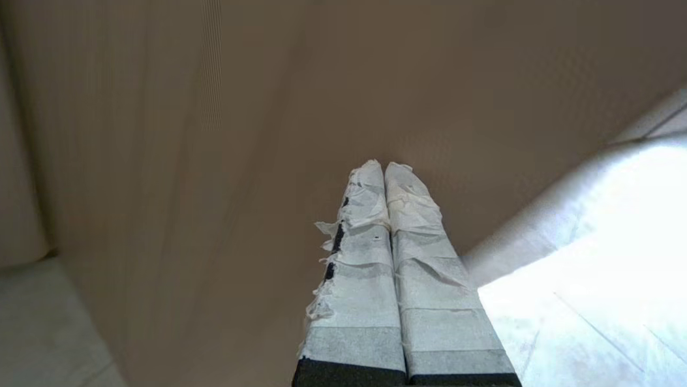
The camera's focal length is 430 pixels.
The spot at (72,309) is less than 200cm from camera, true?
Yes
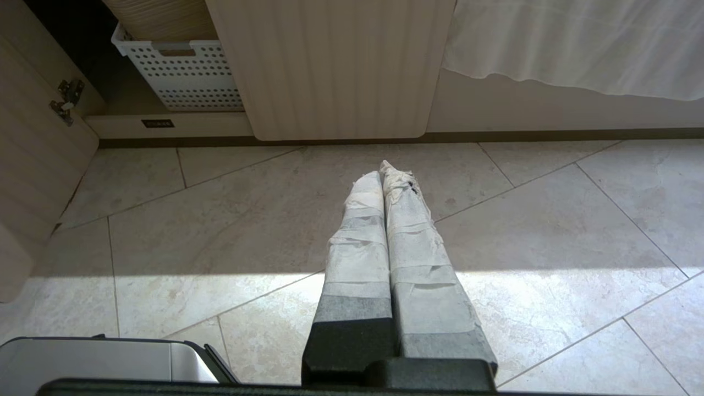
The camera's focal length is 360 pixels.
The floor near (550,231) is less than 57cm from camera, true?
No
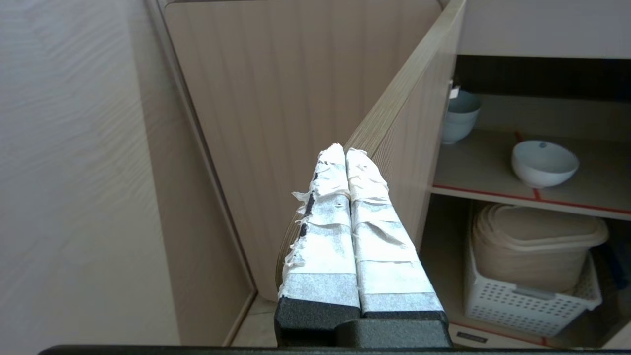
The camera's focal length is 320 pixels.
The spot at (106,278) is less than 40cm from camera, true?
No
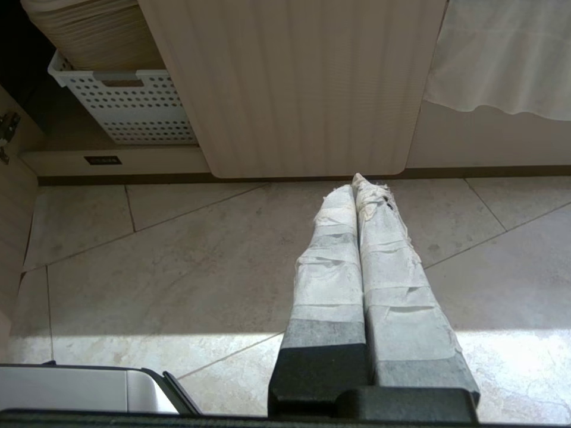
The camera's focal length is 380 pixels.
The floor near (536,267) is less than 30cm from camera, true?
No
